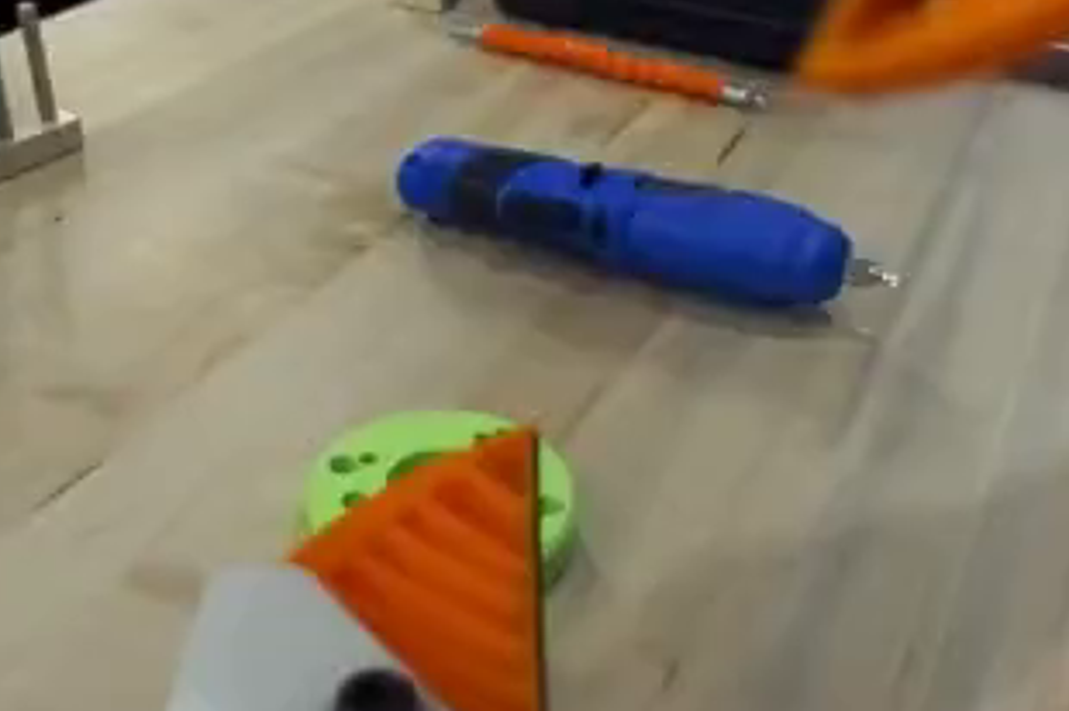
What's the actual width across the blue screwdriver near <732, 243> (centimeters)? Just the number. 4.3
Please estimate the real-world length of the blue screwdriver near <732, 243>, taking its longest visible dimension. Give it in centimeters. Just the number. 23.4
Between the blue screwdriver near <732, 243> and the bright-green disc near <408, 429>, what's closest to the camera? bright-green disc
